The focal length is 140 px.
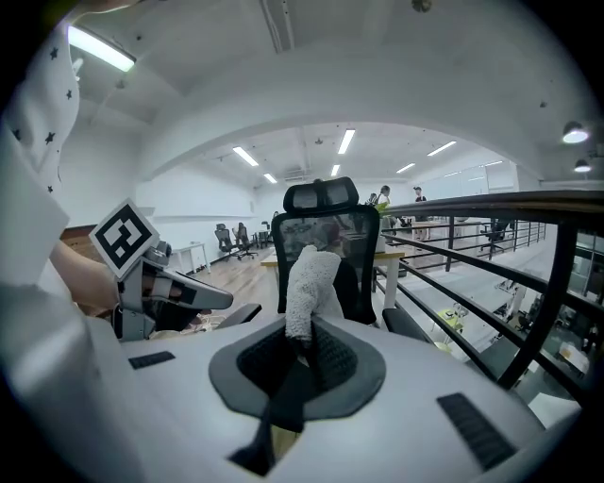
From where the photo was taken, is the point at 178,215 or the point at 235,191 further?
the point at 235,191

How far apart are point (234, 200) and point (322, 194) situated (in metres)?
5.078

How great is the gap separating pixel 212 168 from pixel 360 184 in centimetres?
506.3

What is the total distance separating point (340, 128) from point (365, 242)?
3.816m

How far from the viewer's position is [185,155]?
148.5cm

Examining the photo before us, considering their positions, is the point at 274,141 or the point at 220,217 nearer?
the point at 274,141

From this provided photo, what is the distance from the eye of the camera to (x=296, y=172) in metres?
5.173

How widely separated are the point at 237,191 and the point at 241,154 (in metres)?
2.190

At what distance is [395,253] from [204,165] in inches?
188.00

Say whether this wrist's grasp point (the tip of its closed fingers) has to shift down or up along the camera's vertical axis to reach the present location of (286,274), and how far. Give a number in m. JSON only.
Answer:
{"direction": "down", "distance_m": 0.101}

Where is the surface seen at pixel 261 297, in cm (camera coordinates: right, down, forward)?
(-59.1, 75.1, 182.9)

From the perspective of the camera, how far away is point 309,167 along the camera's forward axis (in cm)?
511.2

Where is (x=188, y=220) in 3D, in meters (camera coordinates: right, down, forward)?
(-2.917, -0.562, 2.950)

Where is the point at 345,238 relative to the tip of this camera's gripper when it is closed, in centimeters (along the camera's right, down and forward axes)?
(19.0, -7.3, 52.0)

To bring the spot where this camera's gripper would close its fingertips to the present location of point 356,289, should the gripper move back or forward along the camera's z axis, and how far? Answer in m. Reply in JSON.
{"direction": "forward", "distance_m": 0.482}

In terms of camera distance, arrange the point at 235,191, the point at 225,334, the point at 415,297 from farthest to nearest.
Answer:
the point at 235,191, the point at 415,297, the point at 225,334

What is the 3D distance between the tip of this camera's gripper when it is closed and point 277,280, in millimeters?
751

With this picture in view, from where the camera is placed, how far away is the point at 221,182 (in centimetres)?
402.9

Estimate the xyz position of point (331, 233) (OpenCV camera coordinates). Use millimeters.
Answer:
(122, -43, 646)

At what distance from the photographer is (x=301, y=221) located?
69.0 cm

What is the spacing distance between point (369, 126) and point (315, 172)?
2.725 meters

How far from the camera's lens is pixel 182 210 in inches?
106.85

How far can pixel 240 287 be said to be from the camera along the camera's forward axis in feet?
7.246

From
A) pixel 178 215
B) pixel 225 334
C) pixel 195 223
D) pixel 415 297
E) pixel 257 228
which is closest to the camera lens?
pixel 225 334

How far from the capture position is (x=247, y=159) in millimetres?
3361

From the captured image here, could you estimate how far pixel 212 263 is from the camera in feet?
12.489

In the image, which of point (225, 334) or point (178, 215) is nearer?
point (225, 334)
